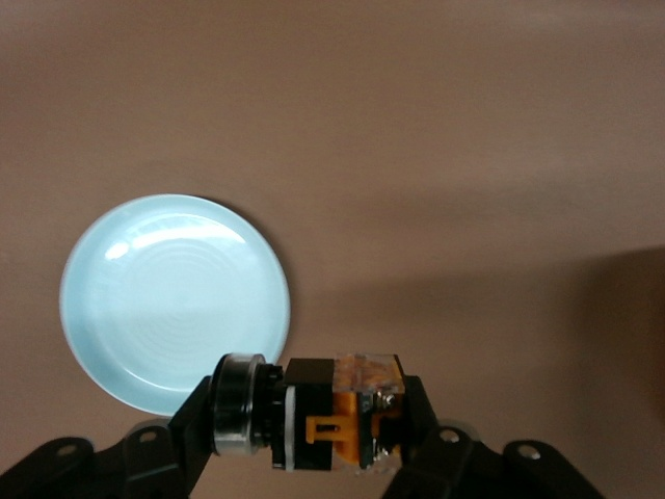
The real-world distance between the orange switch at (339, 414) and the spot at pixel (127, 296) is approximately 27.7 cm.
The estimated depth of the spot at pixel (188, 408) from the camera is 12.9 cm.
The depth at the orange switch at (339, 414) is 12.9 cm.
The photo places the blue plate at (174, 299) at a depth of 34.2 cm.
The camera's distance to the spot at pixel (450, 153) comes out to 34.3 cm.
